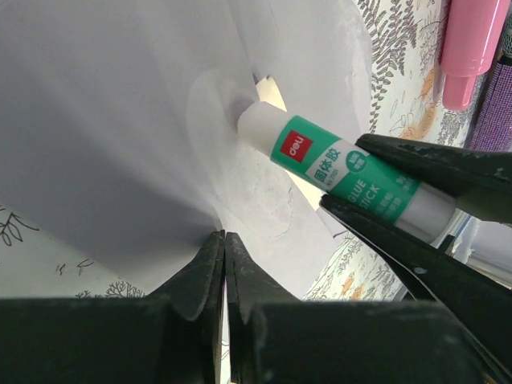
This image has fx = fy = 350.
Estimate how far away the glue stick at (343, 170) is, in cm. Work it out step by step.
Actual span ~ 7.8 cm
Opposite edges: (240, 116), (446, 224)
Apparent span = sqrt((446 - 240)**2 + (224 - 116)**2) = 233 px
Distance from the camera = focal length * actual span / apparent span = 350 * 7.8 / 233 = 11.7 cm
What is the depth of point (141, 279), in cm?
13.2
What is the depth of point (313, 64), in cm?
15.8
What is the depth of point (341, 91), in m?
0.18
